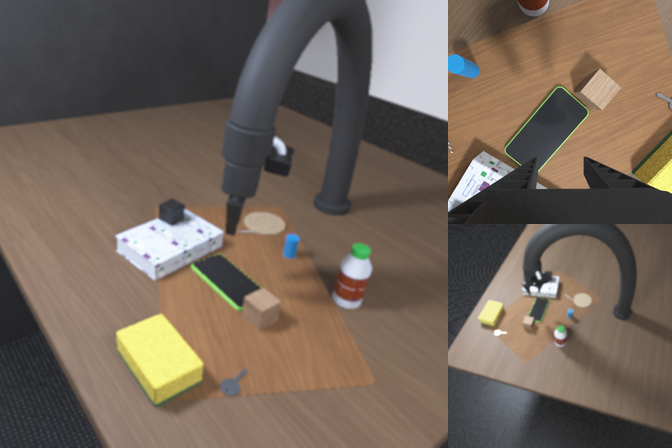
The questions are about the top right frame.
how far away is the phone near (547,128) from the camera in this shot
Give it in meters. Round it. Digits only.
0.23

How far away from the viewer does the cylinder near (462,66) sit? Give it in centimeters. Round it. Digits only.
18

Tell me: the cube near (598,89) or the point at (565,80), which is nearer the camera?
cube near (598,89)

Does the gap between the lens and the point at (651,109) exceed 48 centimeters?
nope

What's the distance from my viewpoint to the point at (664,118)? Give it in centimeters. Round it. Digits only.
26

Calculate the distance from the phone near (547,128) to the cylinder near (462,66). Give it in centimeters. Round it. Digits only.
15

